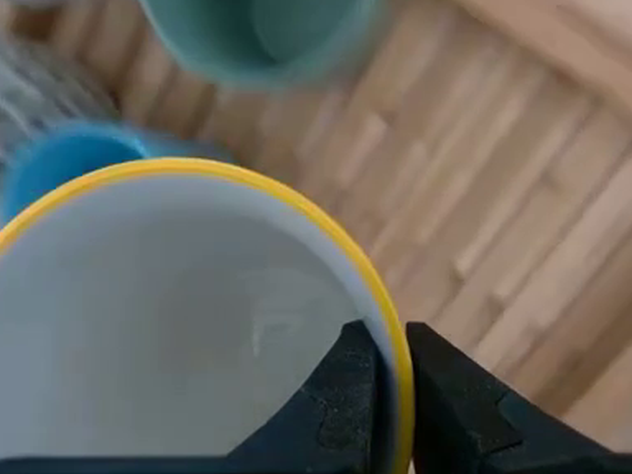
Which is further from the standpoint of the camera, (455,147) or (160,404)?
(455,147)

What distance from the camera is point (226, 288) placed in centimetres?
13.3

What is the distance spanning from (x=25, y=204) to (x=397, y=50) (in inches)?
7.47

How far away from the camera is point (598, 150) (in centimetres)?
26.1

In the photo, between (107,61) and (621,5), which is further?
(107,61)

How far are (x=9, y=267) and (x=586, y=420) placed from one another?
10.66 inches

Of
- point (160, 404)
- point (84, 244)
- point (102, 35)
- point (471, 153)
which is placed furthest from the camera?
point (102, 35)

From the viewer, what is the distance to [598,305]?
277mm

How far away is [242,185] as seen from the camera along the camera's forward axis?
0.10 m

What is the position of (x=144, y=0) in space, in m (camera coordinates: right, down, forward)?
(-0.062, -0.085, 0.199)

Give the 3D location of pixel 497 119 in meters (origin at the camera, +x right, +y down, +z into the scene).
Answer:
(0.093, -0.060, 0.270)

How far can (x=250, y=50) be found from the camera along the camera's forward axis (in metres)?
0.26

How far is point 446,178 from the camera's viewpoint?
0.927 feet

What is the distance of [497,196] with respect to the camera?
0.28 meters

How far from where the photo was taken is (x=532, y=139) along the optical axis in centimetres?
26.8

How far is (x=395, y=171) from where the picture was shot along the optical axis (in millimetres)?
288

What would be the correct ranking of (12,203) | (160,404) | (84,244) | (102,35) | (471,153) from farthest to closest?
(102,35) → (471,153) → (12,203) → (160,404) → (84,244)

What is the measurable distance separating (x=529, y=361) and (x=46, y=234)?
264mm

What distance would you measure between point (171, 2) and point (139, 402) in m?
0.15

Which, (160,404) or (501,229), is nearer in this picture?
(160,404)

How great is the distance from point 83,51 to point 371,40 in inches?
6.53

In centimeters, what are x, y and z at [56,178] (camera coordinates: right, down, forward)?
(-11.7, -2.6, 24.8)

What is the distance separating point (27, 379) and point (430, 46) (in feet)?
0.77
